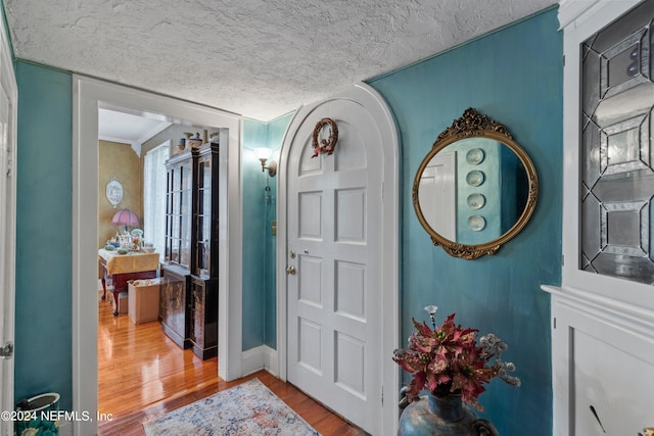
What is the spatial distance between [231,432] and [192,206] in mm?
2069

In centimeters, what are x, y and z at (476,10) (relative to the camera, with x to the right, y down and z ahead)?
(64, -89, 133)

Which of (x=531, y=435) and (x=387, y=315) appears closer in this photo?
(x=531, y=435)

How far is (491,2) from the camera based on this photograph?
4.19ft

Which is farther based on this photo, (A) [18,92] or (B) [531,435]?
(A) [18,92]

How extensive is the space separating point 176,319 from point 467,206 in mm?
3203

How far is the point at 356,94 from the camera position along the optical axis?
2.08 meters

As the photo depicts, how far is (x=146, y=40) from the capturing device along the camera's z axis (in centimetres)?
156

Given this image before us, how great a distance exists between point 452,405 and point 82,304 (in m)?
2.16

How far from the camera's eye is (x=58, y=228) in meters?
1.89

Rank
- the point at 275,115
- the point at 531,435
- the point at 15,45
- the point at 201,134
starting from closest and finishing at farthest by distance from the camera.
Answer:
the point at 531,435 < the point at 15,45 < the point at 275,115 < the point at 201,134

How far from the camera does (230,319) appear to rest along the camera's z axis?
2.63m

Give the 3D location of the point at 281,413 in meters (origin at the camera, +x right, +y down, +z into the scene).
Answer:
(-0.32, 1.37, 2.18)

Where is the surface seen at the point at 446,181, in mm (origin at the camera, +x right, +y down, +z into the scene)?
(624, -193, 1629)

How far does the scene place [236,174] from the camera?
8.71 ft

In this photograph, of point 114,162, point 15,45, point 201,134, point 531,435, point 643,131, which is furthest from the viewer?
point 114,162

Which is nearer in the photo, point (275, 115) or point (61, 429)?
point (61, 429)

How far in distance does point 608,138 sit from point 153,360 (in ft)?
11.9

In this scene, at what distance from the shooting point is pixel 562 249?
1.27 meters

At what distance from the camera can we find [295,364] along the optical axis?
8.28 feet

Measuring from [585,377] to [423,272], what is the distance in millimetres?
781

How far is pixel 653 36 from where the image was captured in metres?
0.96

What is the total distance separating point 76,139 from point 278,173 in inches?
53.6
